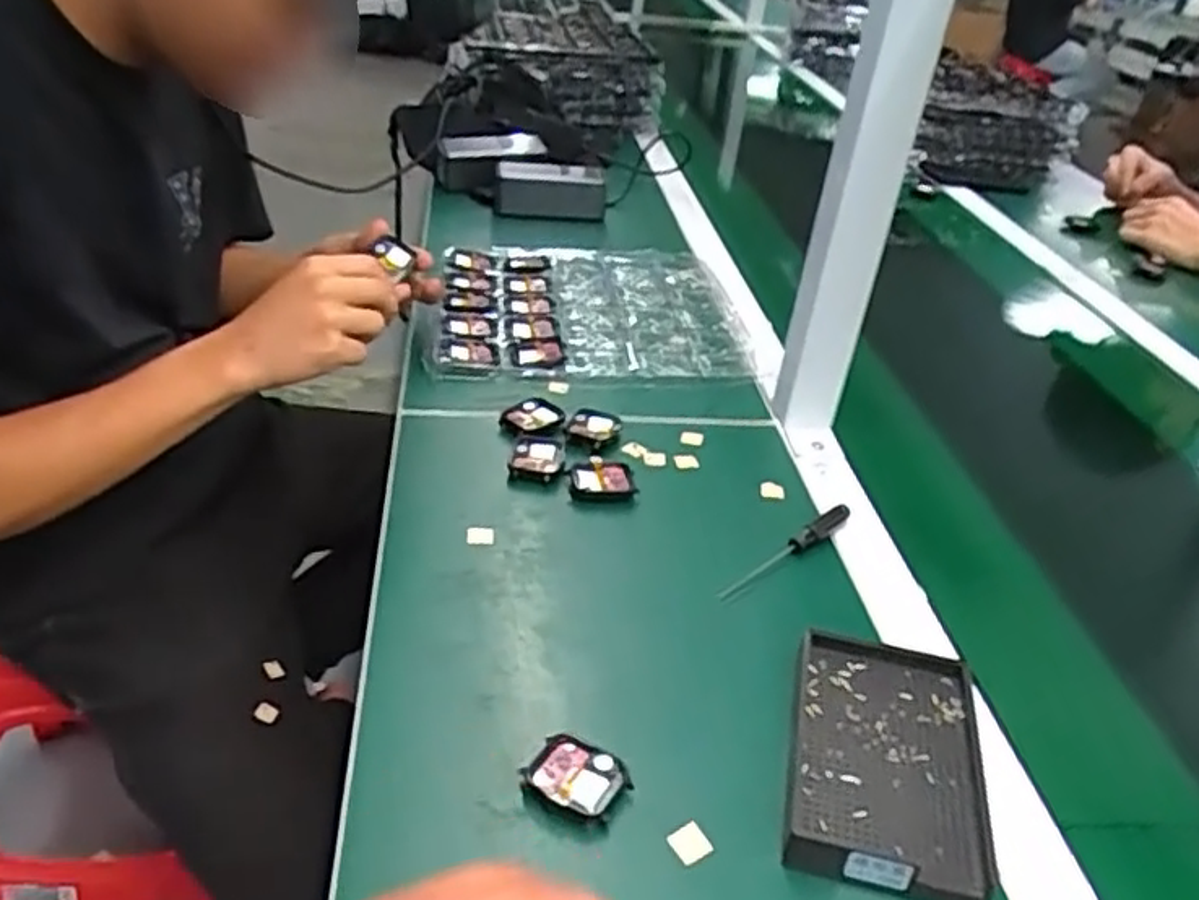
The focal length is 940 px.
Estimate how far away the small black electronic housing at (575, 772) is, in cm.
44.9
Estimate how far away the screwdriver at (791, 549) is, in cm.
61.0
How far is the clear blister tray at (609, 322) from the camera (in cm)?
89.4
